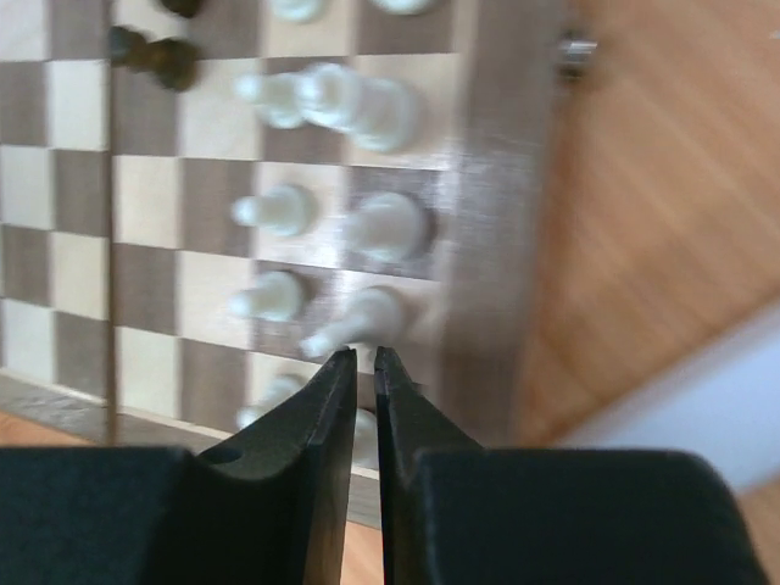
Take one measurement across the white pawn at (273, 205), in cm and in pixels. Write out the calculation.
Physical size ≈ 1.3 cm
Endpoints: (273, 189), (273, 232)
Size in pixels = 232 - 189 = 43 px
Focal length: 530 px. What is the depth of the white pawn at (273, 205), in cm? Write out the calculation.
Depth = focal length × physical size / size in pixels = 530 × 1.3 / 43 = 16.0 cm
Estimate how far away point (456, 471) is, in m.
0.03
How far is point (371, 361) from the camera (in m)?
0.16
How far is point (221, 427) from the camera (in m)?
0.18
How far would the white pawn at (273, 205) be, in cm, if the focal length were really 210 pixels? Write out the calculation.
Depth = focal length × physical size / size in pixels = 210 × 1.3 / 43 = 6.3 cm
